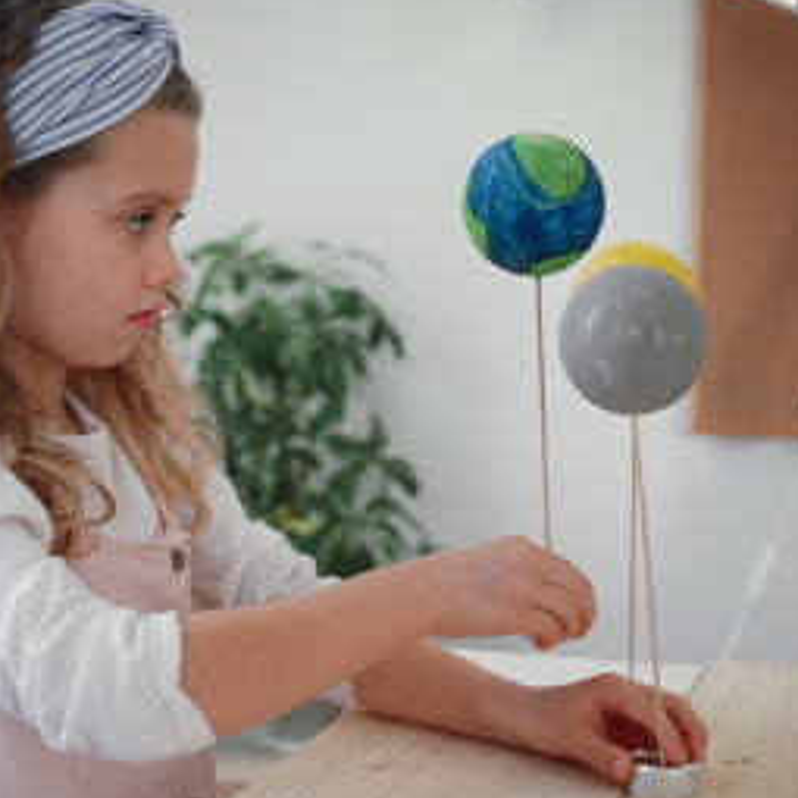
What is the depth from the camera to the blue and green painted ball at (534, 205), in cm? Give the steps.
Edge pixels: (534, 132), (534, 277)
Real size across the view: about 9.2 cm
Size in pixels = 277 - 132 = 145 px
Focal length: about 1540 px
Distance from the camera = focal length * real size / size in pixels = 1540 * 9.2 / 145 = 97.7 cm
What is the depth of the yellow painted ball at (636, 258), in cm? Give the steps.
Edge pixels: (574, 277), (698, 282)
Real size across the view: about 8.5 cm
Size in pixels = sqrt((698 - 574)^2 + (282 - 277)^2) = 124 px
Distance from the camera = focal length * real size / size in pixels = 1540 * 8.5 / 124 = 105.6 cm
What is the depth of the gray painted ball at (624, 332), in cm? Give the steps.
Edge pixels: (632, 264), (632, 415)
Real size across the view: about 8.8 cm
Size in pixels = 415 - 264 = 151 px
Distance from the camera = focal length * real size / size in pixels = 1540 * 8.8 / 151 = 89.7 cm
